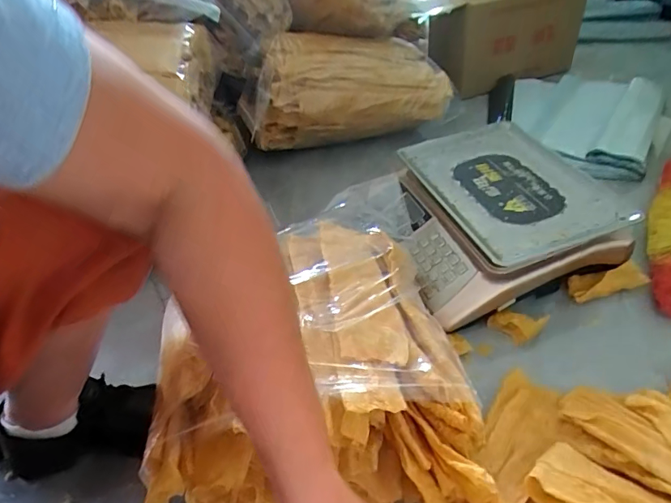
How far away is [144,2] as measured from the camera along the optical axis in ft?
2.61

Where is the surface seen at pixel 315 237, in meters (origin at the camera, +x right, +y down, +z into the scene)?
(-0.028, -0.020, 0.661)

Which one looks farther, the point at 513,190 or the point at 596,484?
the point at 513,190

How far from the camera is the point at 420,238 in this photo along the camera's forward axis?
758mm

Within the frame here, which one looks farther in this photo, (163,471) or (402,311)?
(402,311)

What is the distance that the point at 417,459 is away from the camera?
0.47 metres

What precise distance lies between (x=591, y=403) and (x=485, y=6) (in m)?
0.88

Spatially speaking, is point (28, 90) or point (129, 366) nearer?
point (28, 90)

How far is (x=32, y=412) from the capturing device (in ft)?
1.66

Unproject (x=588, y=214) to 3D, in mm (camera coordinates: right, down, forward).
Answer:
(380, -55, 693)

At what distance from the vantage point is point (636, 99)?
3.222ft

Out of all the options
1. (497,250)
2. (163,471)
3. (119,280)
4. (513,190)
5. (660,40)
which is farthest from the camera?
(660,40)

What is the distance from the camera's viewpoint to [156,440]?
1.494 feet

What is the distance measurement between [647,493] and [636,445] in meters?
0.05

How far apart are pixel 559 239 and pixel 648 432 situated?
26.8 centimetres

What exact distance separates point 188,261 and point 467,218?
527 mm

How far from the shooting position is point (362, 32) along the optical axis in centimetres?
101.7

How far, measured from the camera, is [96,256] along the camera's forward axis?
1.099 ft

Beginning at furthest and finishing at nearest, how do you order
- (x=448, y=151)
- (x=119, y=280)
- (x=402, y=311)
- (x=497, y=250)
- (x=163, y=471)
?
(x=448, y=151)
(x=497, y=250)
(x=402, y=311)
(x=163, y=471)
(x=119, y=280)

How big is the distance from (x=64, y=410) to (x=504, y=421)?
1.689 feet

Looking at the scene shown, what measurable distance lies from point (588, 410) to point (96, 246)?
21.10 inches

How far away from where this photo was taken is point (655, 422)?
497 mm

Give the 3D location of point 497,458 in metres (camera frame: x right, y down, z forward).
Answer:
(0.187, 0.238, 0.530)
